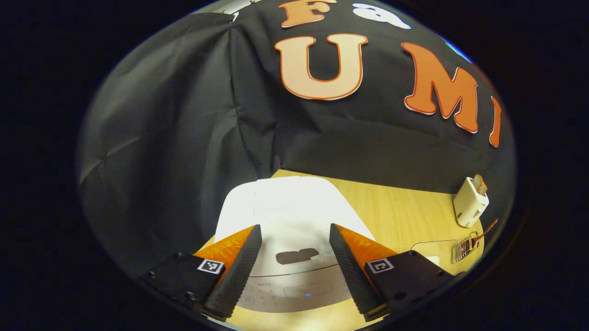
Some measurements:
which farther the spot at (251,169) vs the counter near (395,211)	the spot at (251,169)
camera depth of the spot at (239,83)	38.2 centimetres
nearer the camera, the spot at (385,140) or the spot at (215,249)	the spot at (215,249)
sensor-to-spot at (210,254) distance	8.3 centimetres
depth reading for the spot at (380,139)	27.3 centimetres
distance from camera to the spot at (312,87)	28.5 centimetres
